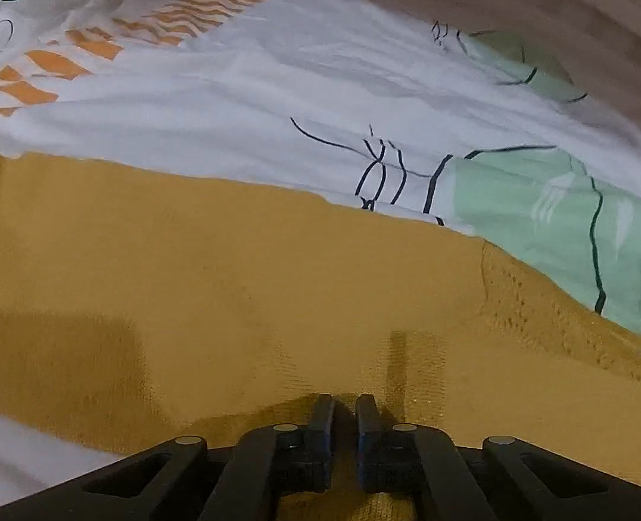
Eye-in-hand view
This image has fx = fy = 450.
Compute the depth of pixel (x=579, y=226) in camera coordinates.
28.3cm
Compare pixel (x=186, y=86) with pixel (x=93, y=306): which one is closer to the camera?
Pixel (x=93, y=306)
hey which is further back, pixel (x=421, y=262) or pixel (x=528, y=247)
Pixel (x=528, y=247)
